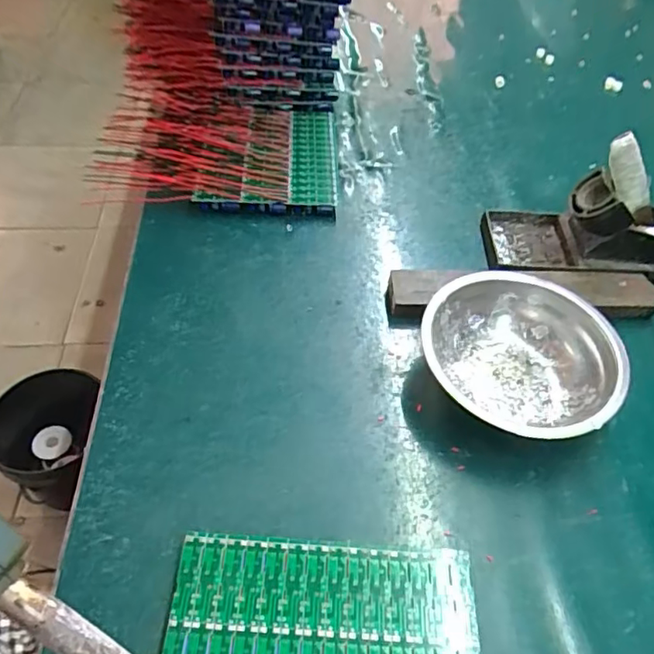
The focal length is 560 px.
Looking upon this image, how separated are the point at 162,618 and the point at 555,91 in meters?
0.644

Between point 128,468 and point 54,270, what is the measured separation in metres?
1.140

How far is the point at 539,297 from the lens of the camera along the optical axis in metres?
0.399

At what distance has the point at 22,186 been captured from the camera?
155.6 cm

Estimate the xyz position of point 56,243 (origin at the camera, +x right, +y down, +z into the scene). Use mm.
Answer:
(-651, -200, 1355)

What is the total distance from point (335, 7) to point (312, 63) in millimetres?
60

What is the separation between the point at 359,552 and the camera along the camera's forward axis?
29.9 cm

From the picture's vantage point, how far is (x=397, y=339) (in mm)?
410

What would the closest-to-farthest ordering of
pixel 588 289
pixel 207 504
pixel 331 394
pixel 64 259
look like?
pixel 207 504 → pixel 331 394 → pixel 588 289 → pixel 64 259

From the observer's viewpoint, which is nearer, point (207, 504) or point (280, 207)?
point (207, 504)

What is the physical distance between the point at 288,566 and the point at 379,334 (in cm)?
17.8

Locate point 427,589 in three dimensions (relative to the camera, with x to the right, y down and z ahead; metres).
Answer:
(0.051, 0.134, 0.289)

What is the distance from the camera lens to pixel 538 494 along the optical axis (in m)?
0.341

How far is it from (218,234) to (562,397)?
0.290m

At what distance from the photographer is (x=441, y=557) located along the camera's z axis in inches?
11.81

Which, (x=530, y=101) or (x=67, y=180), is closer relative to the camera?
(x=530, y=101)

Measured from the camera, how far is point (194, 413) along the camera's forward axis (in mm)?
357

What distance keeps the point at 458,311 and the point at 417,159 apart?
0.218 metres

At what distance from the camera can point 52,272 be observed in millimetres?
1320

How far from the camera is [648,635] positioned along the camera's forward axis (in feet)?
0.961

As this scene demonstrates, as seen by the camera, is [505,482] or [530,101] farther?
[530,101]

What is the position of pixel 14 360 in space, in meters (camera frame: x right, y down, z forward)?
(-0.651, 0.070, 1.174)

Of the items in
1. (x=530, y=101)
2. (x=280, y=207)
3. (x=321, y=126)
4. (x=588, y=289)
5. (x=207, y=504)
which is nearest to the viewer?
(x=207, y=504)
